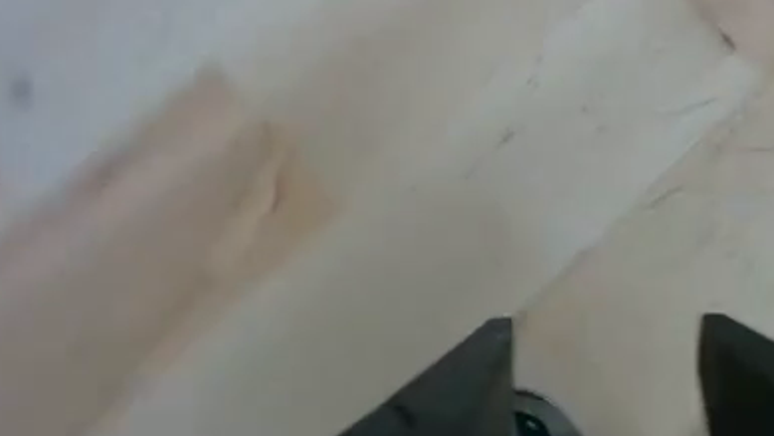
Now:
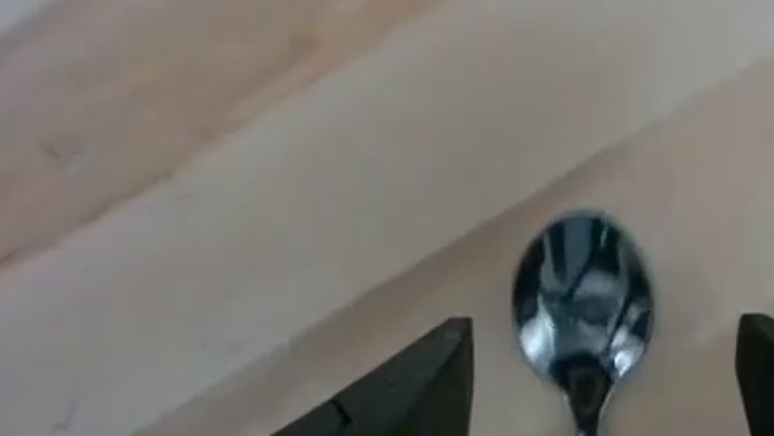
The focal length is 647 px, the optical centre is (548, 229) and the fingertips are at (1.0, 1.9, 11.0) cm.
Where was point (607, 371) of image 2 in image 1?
out of view
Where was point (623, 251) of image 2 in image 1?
[552, 425]
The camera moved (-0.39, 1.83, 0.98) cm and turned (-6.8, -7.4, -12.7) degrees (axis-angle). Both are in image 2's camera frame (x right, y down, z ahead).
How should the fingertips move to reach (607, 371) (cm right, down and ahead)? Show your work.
Same point in image 1: out of view, so can't triangulate
Estimated depth ~ 13.1 cm
Right of the camera = (x - centre x) * depth / focal length = (607 - 548) * 13.1 / 647 = 1.2 cm
Down from the camera = (y - centre y) * depth / focal length = (371 - 229) * 13.1 / 647 = 2.9 cm
From the fingertips = (right, down, depth) - fingertips = (1.2, 2.9, 13.1) - (1.0, 1.9, 11.0) = (0.2, 1.0, 2.1) cm
Between the fingers? no
